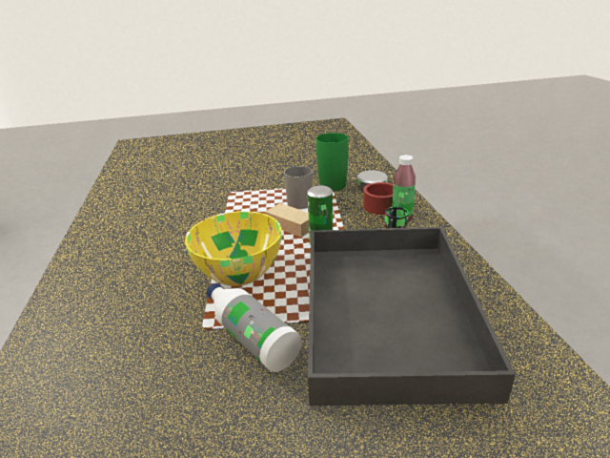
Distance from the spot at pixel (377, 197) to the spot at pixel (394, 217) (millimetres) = 117mm
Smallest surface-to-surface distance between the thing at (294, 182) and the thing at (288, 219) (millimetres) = 44mm
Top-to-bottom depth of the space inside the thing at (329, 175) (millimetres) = 133mm
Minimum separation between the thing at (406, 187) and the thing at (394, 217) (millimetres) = 24mm
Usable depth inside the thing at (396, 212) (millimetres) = 49mm
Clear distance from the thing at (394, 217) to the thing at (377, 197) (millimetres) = 63mm
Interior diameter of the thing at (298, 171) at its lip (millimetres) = 69mm
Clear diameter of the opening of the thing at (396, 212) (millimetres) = 46mm
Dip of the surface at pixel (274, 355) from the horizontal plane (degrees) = 90 deg
